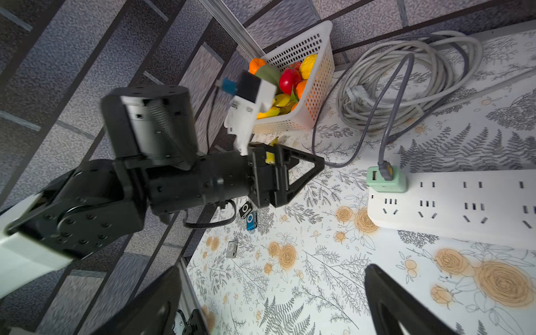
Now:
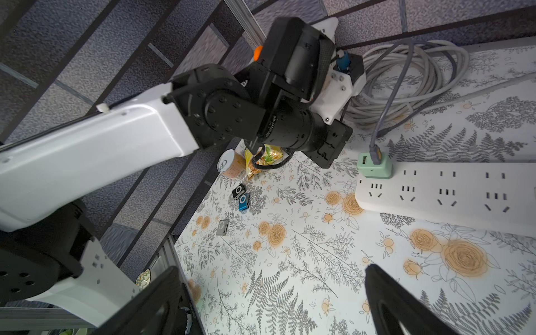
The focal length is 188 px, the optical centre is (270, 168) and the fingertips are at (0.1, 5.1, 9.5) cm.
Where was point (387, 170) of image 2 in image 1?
[401, 184]
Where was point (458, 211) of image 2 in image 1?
[491, 229]
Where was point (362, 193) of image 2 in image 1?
[375, 210]
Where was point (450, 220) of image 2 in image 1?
[482, 239]
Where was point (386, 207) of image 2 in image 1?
[404, 225]
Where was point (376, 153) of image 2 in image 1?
[386, 170]
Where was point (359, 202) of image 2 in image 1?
[372, 219]
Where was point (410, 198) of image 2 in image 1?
[431, 214]
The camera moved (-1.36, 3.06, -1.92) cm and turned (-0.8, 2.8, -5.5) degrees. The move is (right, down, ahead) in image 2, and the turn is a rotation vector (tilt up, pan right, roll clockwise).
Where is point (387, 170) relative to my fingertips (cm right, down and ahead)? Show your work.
Match in image 1: (401, 184)
Lens distortion: small
With the camera's turn undone = (401, 184) rotated by (0.8, -2.8, 5.5) degrees = (386, 193)
Disparity in y = 193 − 170 = 23 px
Pixels from centre = 193 − 168 = 25 px
Depth = (focal length × move down − pixels from centre × move ahead) ÷ disparity = (188 × 3.06 − 25 × (-1.92)) ÷ 23 = (575.28 − (-48)) ÷ 23 = 623.28 ÷ 23 = 27.1 cm
Right of the camera = (x − centre x) × depth ÷ focal length = (387 − 270) × 27.1 ÷ 188 = 16.9 cm
Down from the camera = (y − centre y) × depth ÷ focal length = (170 − 168) × 27.1 ÷ 188 = 0.3 cm
Offset = (right, down, depth) − fingertips = (16.9, 0.3, 27.1) − (0.1, 5.1, 9.5) = (16.8, -4.8, 17.6) cm
Between the fingers? no
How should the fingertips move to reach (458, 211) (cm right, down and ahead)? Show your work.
Match in image 1: (491, 229)
Lens distortion: small
With the camera's turn undone = (491, 229) rotated by (0.8, -2.8, 5.5) degrees = (463, 242)
Disparity in y = 242 − 211 = 31 px
Pixels from centre = 242 − 168 = 74 px
Depth = (focal length × move down − pixels from centre × move ahead) ÷ disparity = (188 × 3.06 − 74 × (-1.92)) ÷ 31 = (575.28 − (-142.08)) ÷ 31 = 717.36 ÷ 31 = 23.1 cm
Right of the camera ≈ 23.2 cm
Down from the camera ≈ 4.9 cm
Offset = (right, down, depth) − fingertips = (23.2, 4.9, 23.1) − (0.1, 5.1, 9.5) = (23.1, -0.2, 13.6) cm
Between the fingers? no
